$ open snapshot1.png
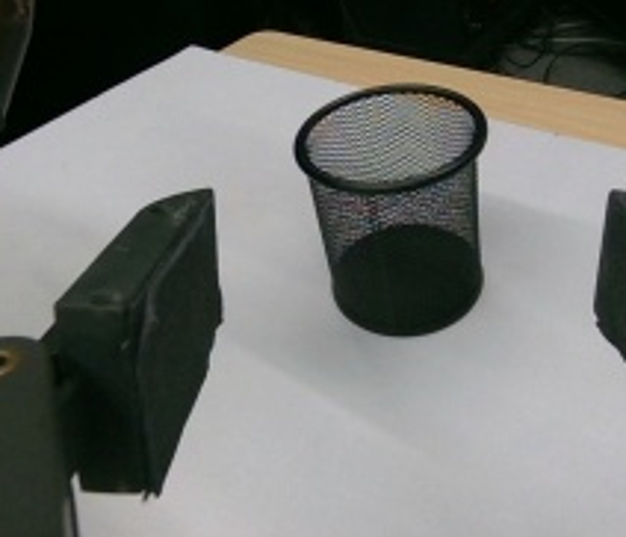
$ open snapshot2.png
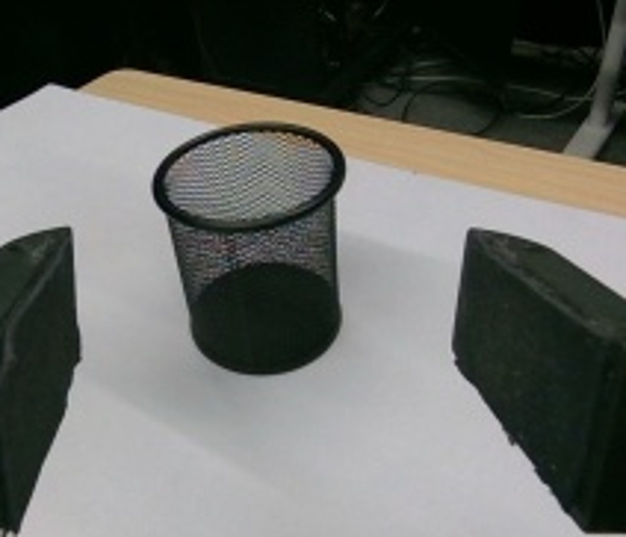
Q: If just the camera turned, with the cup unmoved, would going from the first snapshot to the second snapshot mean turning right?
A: Yes
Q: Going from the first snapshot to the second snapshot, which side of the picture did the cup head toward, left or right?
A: Left
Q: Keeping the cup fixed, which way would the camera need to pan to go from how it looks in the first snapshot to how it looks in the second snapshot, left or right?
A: Right
